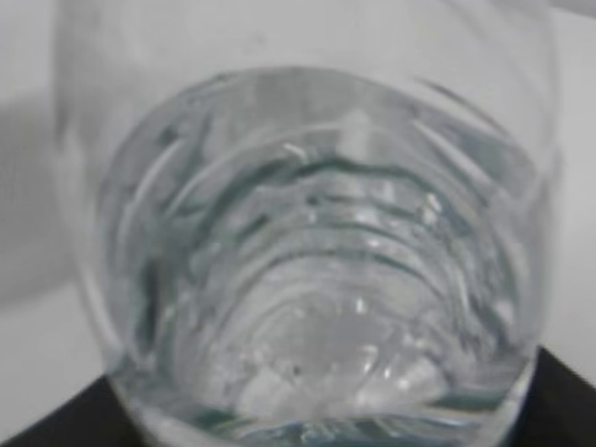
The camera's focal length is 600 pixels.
**From where the camera stands, is the spot at pixel (5, 415) or the spot at pixel (11, 80) closer?**
the spot at pixel (5, 415)

**what is distance of the spot at pixel (545, 409) to the camera
No need to be exact.**
77 mm

**Guess how far the spot at pixel (74, 445) is from the lens. No need to be exact.**
74 mm

**How far back from the spot at pixel (33, 156) is the spot at pixel (192, 23) along the optical axis? No need to be exact.**
58 mm

